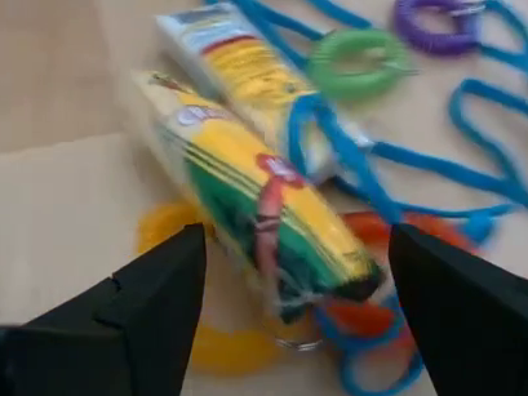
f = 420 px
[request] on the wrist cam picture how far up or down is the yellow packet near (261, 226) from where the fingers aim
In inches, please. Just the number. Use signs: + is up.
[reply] 0.3
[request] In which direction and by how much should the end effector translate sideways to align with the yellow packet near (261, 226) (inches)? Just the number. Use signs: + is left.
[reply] 0.4
